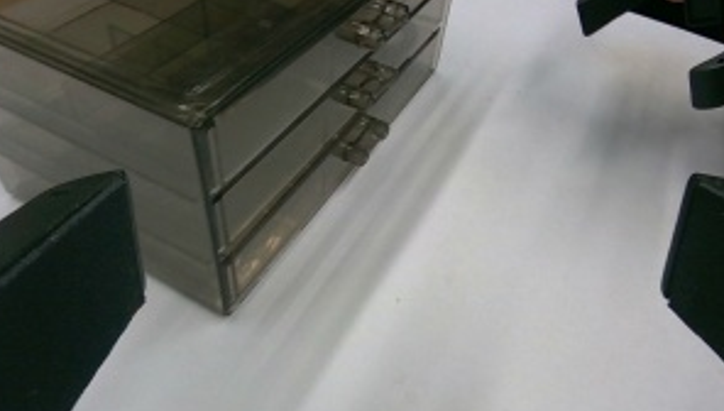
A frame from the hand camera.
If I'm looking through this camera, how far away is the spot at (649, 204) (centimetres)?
~30.6 centimetres.

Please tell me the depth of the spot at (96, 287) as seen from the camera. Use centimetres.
~7.5 centimetres.

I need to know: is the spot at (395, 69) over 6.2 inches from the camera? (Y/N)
Y.

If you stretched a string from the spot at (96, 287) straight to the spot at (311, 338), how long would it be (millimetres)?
~156 millimetres.

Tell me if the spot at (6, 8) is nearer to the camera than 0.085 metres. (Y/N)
N.

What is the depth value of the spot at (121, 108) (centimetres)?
~16.7 centimetres.

